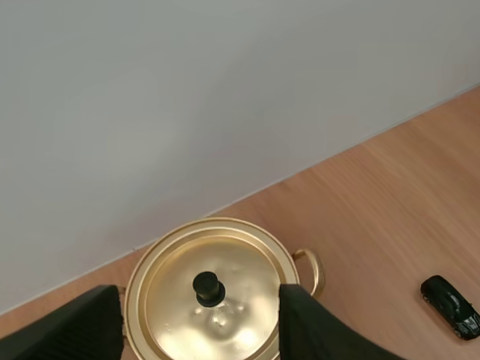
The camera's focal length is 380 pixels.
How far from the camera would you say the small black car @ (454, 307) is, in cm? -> 37.5
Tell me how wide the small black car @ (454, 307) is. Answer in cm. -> 2.7
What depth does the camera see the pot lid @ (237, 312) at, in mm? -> 347
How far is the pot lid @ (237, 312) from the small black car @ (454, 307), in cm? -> 21.6
